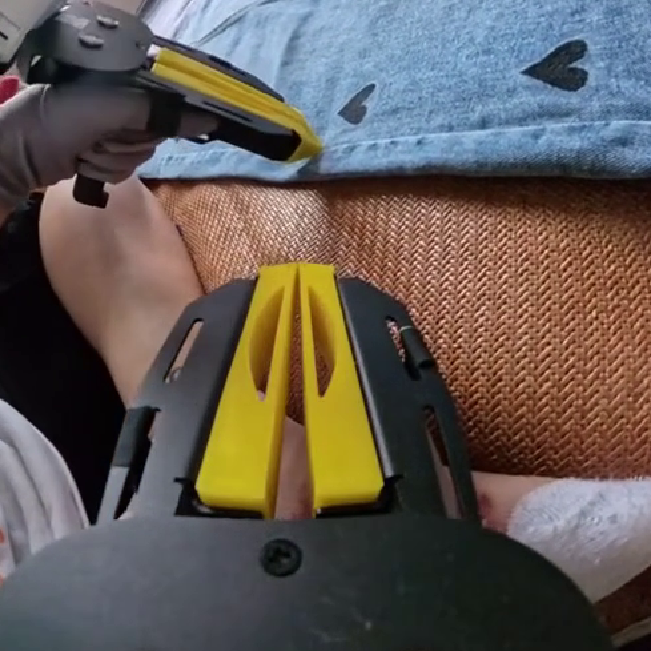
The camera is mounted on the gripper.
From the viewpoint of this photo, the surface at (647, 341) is 13 centimeters away.
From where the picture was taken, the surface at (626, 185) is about 14 centimeters away.
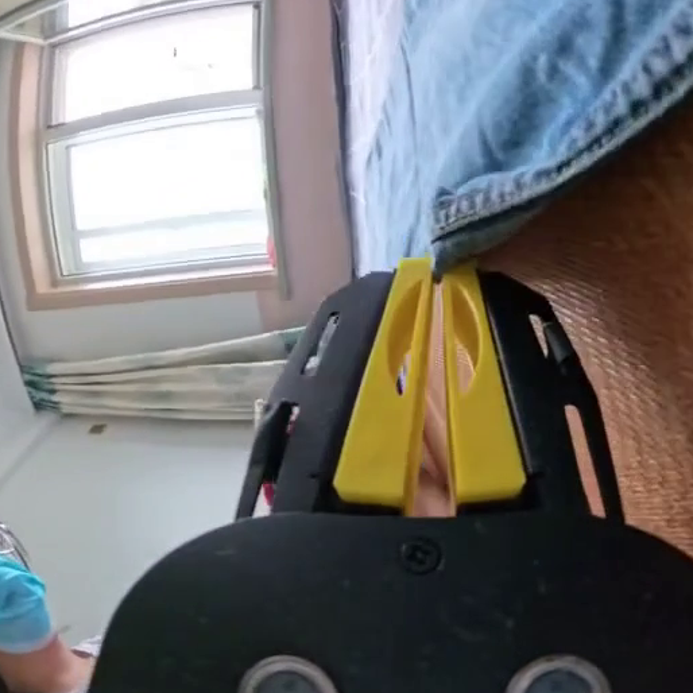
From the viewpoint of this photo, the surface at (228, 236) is 242 centimeters away.
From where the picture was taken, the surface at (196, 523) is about 172 centimeters away.
